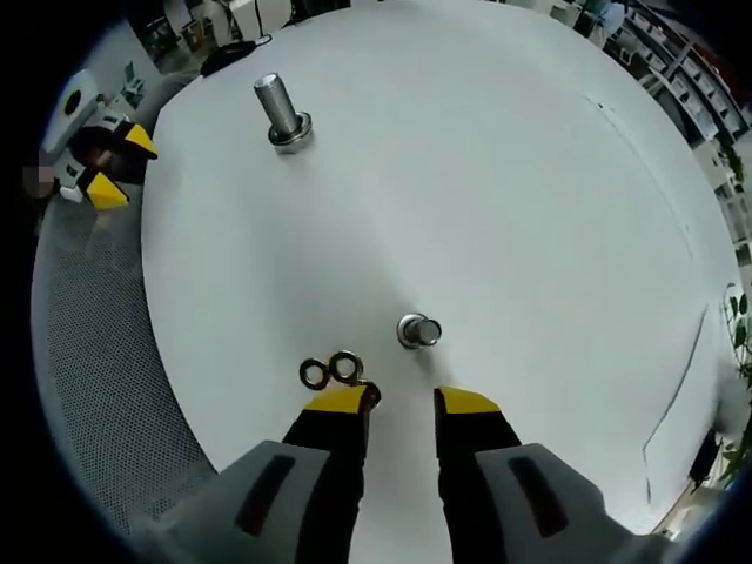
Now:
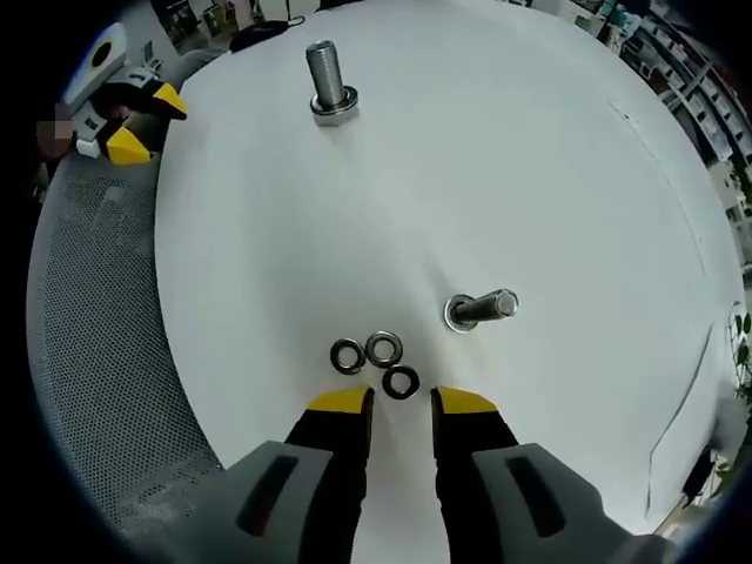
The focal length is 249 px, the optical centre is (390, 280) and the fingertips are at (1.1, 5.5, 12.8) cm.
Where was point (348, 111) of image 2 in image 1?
[303, 138]
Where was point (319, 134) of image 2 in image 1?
[279, 162]
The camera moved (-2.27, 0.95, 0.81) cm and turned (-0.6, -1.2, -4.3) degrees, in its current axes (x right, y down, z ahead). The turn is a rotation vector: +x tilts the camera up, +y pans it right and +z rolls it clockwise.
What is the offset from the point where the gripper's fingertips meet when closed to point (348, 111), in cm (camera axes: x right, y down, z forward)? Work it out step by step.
Match in image 1: (303, 138)
Lens distortion: too large to triangulate
Estimated depth ≈ 14.9 cm
Right of the camera ≈ -3.1 cm
Down from the camera ≈ -12.4 cm
Offset = (right, down, depth) − fingertips = (-3.1, -12.4, 14.9) − (1.1, 5.5, 12.8) = (-4.2, -17.9, 2.1) cm
Between the fingers? no
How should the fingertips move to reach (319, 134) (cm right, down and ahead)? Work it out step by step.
Match in image 1: (279, 162)
Lens distortion: too large to triangulate
Estimated depth ≈ 15.9 cm
Right of the camera ≈ -5.4 cm
Down from the camera ≈ -11.1 cm
Offset = (right, down, depth) − fingertips = (-5.4, -11.1, 15.9) − (1.1, 5.5, 12.8) = (-6.5, -16.6, 3.1) cm
Between the fingers? no
